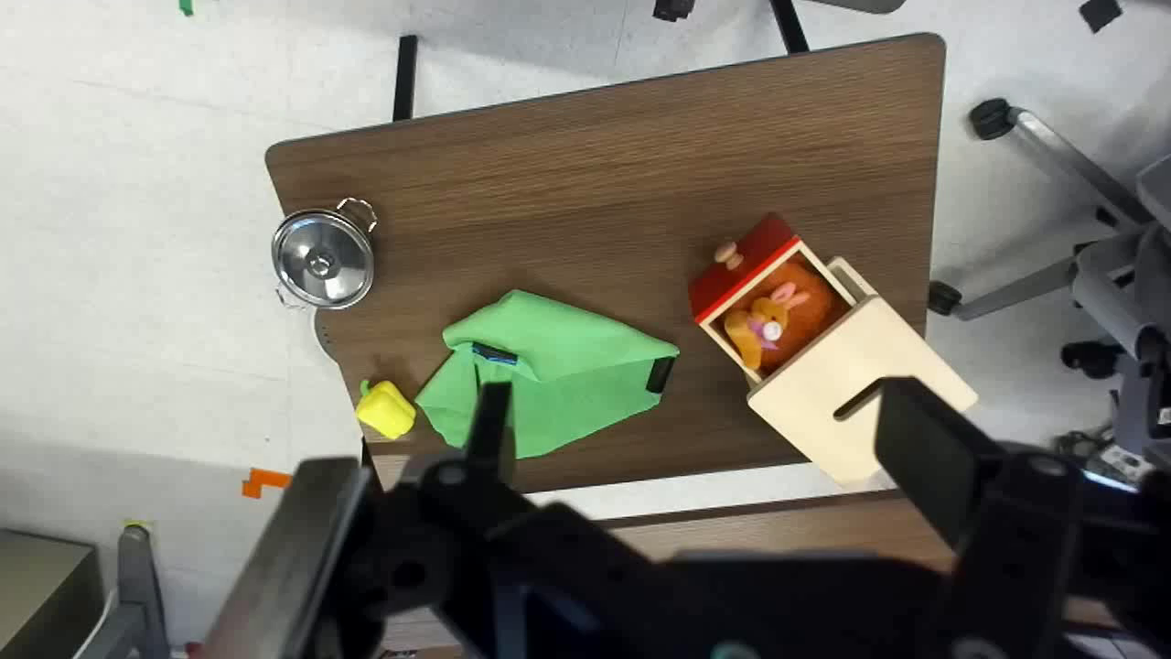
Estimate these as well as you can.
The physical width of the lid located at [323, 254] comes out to 9.0 centimeters.
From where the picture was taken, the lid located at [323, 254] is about 62.3 centimeters away.
